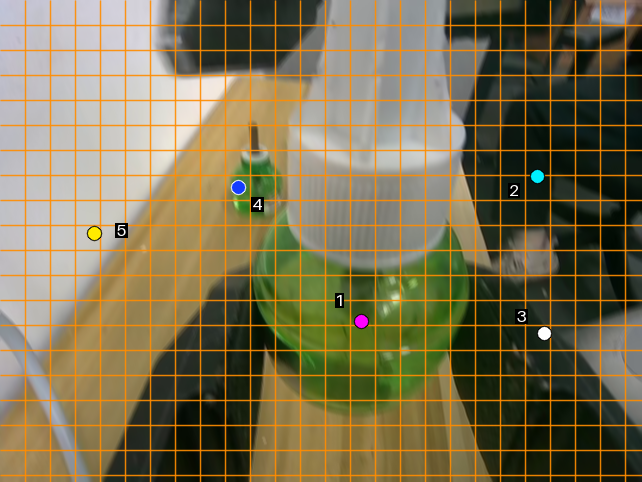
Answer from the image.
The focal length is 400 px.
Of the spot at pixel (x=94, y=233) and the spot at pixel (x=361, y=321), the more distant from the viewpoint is the spot at pixel (x=94, y=233).
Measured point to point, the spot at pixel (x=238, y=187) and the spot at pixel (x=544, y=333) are 10.5 in apart.
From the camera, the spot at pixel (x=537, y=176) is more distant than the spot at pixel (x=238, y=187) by 24.4 in.
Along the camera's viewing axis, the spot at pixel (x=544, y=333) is 2.5 in out.
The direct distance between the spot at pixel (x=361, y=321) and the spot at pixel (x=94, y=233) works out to 10.5 in.
